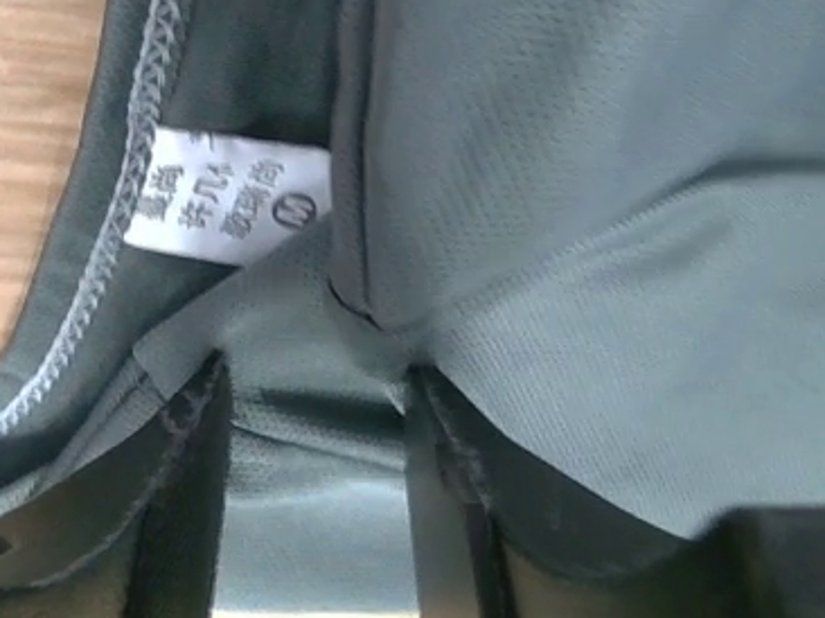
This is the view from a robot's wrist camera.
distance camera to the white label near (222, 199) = 13 cm
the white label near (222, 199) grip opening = 3 cm
